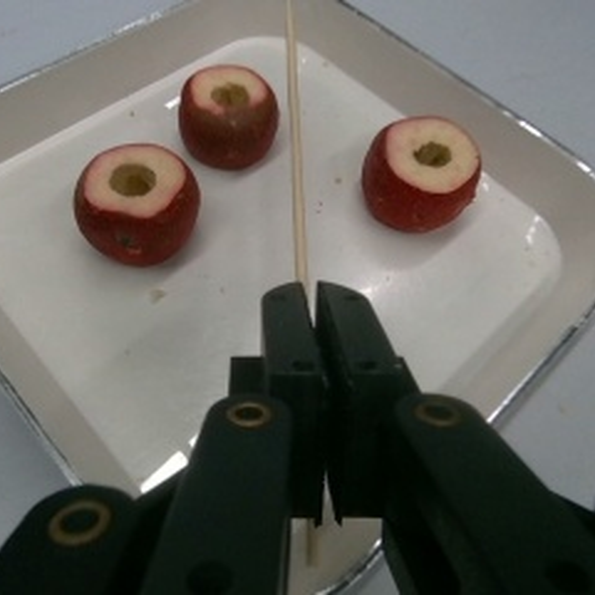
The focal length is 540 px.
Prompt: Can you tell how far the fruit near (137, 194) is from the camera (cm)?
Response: 13.9 cm.

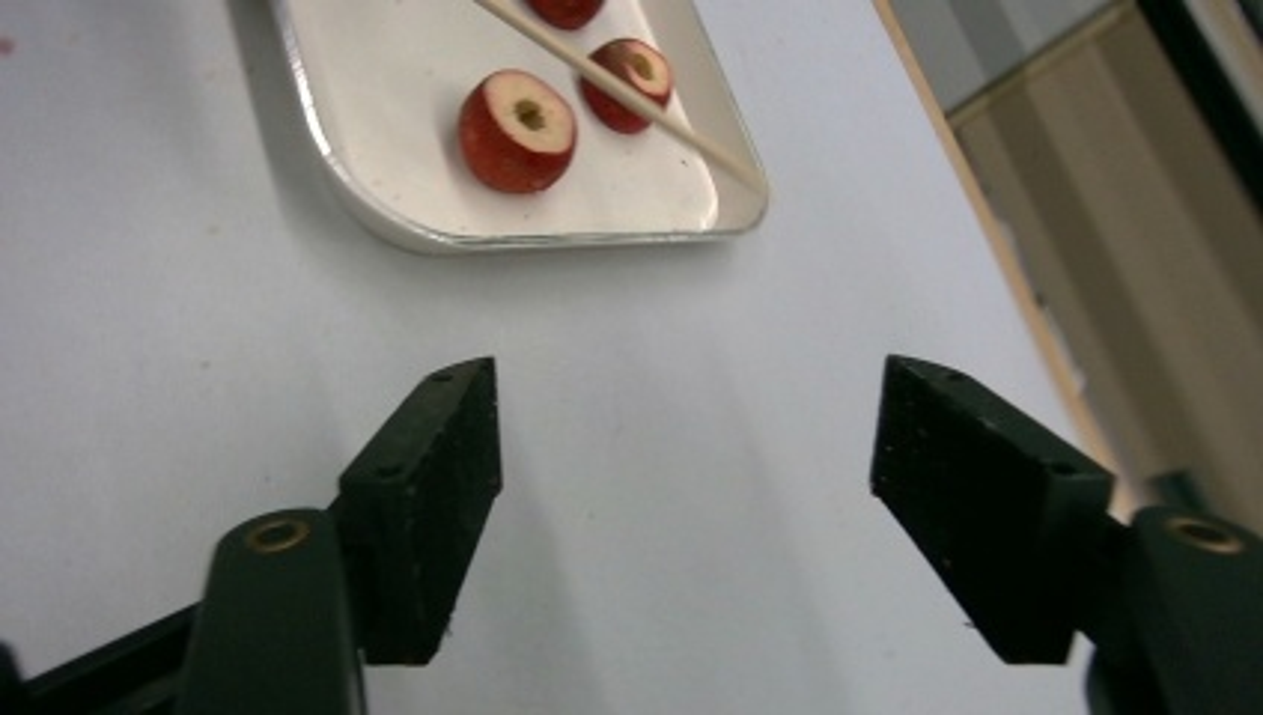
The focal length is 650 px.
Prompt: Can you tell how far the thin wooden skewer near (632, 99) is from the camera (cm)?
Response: 20.0 cm.

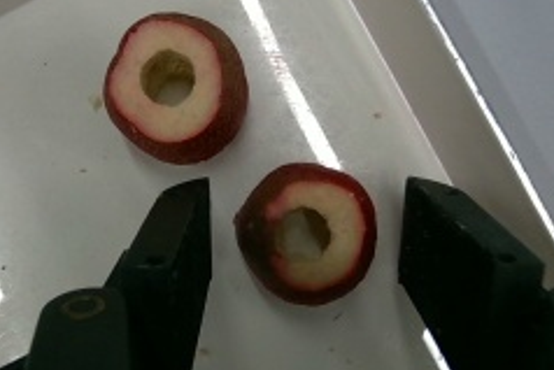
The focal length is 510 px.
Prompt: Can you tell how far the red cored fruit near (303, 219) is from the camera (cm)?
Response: 10.1 cm.

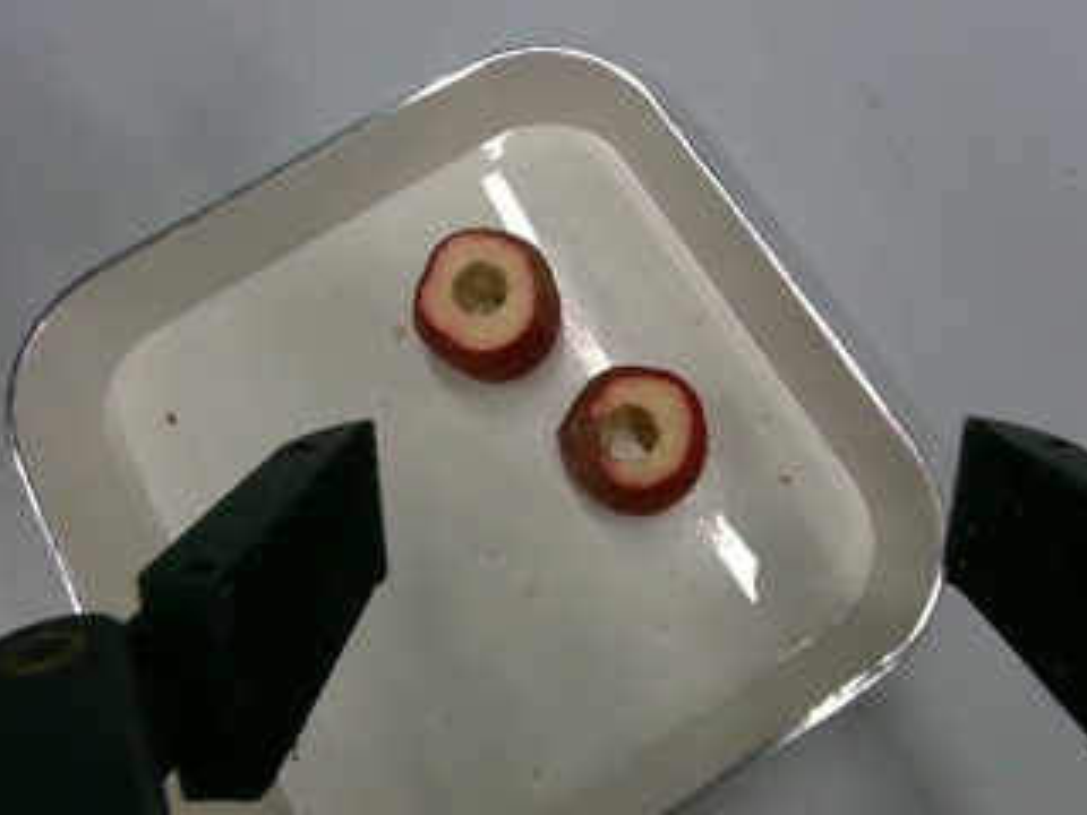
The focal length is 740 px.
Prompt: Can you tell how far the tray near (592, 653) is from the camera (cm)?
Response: 14.7 cm.

